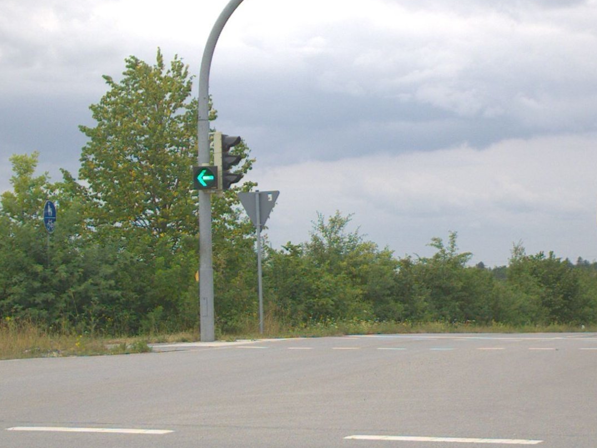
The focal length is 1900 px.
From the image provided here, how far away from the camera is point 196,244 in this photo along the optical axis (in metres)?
34.8

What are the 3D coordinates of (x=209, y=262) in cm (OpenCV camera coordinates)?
(-163, 70, 3467)

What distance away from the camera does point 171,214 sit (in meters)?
36.4

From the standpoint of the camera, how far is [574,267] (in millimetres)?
64559

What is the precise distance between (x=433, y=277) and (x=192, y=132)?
1610 centimetres

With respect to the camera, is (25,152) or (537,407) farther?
(25,152)

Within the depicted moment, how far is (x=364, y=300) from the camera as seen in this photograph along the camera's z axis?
4051 cm

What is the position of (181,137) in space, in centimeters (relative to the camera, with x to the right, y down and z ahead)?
(-224, -163, 3633)

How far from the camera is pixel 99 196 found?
37449 millimetres

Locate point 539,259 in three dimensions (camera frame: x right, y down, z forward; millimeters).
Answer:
(7717, 1143, 61119)

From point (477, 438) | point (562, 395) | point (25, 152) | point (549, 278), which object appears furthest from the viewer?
point (549, 278)

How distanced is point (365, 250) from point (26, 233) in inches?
444

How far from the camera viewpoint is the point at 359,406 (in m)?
16.7

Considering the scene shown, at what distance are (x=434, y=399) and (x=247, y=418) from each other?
2.38m

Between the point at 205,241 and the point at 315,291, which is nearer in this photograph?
the point at 205,241

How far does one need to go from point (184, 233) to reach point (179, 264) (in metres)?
2.31

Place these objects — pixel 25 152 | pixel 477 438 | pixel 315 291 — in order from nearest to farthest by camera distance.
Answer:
pixel 477 438
pixel 25 152
pixel 315 291

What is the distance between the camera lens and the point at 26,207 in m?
35.0

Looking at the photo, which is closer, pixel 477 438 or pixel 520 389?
pixel 477 438

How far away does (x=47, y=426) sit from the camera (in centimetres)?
1535

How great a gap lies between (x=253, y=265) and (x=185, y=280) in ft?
8.73

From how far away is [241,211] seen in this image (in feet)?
121

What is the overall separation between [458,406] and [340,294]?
76.3 feet
